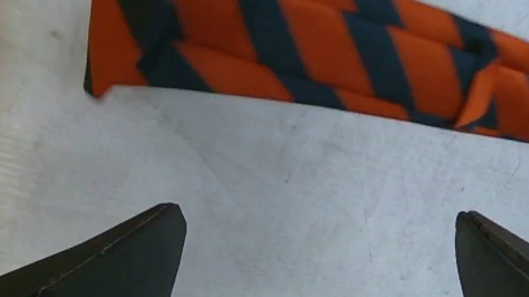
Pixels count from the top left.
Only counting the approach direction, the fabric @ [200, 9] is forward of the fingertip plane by 9.2 centimeters.
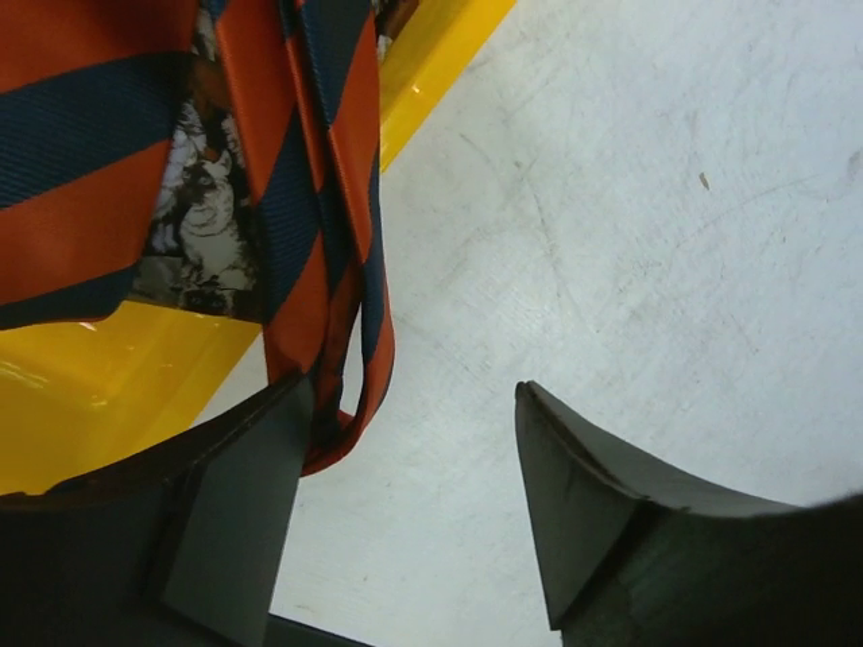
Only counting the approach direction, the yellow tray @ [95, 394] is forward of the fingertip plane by 3.3 centimeters.
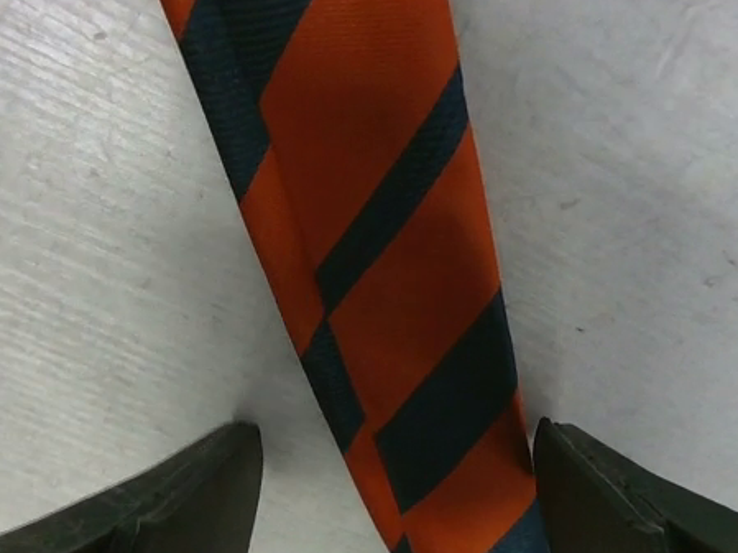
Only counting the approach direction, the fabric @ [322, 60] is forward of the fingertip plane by 1.5 centimeters.
